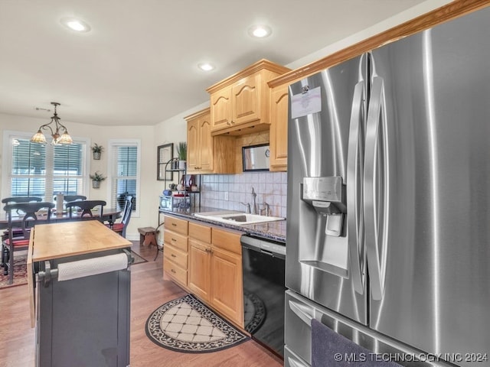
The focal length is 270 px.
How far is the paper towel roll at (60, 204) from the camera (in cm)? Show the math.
Endpoints: (60, 192), (59, 213)
Real size ≈ 31.7 cm
Apparent size = √((60 - 59)² + (213 - 192)²) = 21 px
Depth = focal length · real size / apparent size = 270 · 31.7 / 21 = 407.6 cm
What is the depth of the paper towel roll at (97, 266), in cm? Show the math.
Endpoints: (58, 273), (128, 260)
Real size ≈ 40.0 cm
Apparent size = √((128 - 58)² + (273 - 260)²) = 71 px
Depth = focal length · real size / apparent size = 270 · 40.0 / 71 = 152.1 cm
